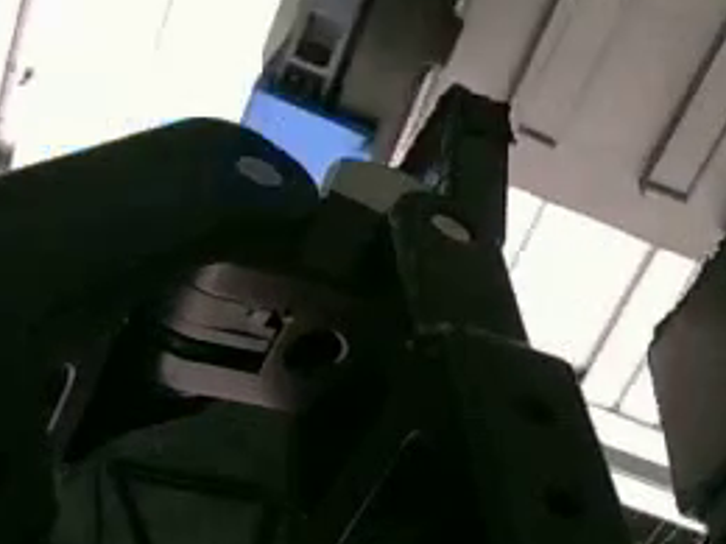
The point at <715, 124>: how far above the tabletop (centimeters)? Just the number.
1.6
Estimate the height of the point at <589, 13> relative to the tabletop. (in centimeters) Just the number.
1.6
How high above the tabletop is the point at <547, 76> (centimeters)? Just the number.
1.6
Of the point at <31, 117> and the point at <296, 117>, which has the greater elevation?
point at <296, 117>
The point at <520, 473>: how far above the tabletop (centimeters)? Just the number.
25.9
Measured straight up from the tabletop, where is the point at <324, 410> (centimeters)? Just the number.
23.3
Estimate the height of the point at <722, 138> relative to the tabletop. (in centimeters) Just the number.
1.7
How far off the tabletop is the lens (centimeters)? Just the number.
32.3
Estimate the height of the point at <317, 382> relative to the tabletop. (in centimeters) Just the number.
23.2
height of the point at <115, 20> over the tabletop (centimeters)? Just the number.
0.0
